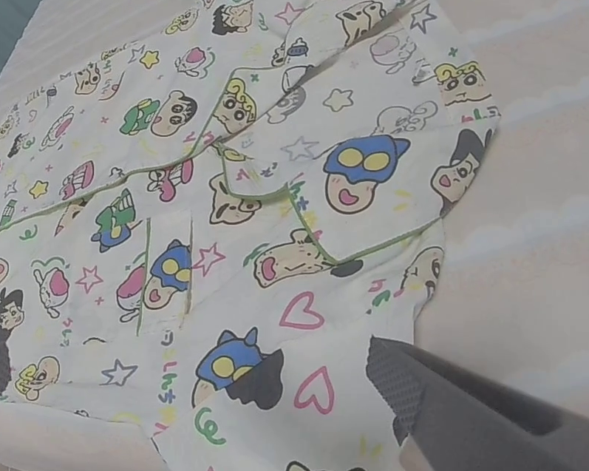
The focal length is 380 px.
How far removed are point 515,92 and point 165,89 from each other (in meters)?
0.31

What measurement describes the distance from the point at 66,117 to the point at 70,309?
10.77 inches

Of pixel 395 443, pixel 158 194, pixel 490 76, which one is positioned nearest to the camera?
pixel 395 443

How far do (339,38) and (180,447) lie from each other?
0.30 meters

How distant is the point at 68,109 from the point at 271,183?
0.34m

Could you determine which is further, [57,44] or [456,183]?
[57,44]

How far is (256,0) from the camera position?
332 millimetres

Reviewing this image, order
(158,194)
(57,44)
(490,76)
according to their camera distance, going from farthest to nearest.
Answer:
(57,44) → (158,194) → (490,76)

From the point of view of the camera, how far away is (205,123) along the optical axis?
0.31 meters

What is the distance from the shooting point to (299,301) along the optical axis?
0.685ft

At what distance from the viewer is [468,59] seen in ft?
0.81

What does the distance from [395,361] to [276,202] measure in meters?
0.17

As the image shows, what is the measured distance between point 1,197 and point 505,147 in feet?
1.67

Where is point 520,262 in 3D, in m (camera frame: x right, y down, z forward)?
(0.121, 0.017, 0.204)

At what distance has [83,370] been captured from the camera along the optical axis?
24.2 centimetres

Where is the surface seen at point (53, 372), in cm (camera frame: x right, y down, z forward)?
(-17.1, 11.1, 24.7)

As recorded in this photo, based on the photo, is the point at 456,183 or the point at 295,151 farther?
the point at 295,151

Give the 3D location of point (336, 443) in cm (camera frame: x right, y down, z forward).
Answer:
(2.4, 9.7, 18.0)

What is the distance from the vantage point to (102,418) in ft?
0.70

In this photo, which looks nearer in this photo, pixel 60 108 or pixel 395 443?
pixel 395 443

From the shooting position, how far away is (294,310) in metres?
0.21

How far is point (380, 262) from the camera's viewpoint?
21.4 cm

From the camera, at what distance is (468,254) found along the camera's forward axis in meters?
0.21
